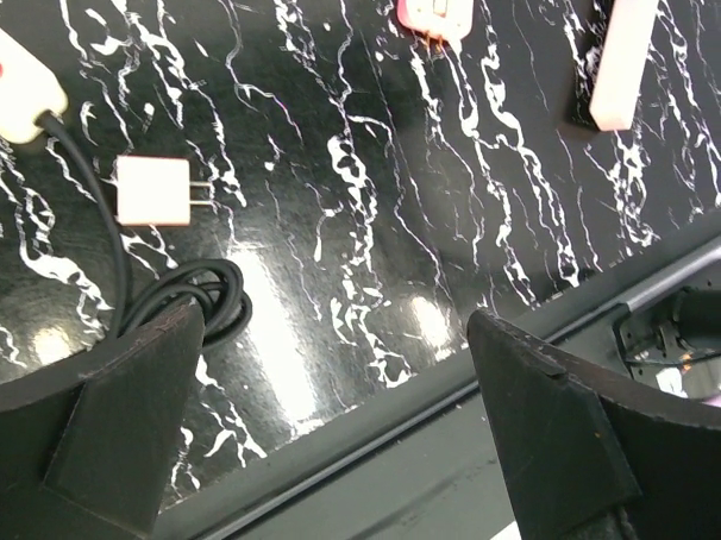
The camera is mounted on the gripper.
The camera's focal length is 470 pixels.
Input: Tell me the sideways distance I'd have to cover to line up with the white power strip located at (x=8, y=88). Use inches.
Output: left: 7.5
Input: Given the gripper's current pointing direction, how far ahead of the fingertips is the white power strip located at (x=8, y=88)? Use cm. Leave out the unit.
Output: 16.1
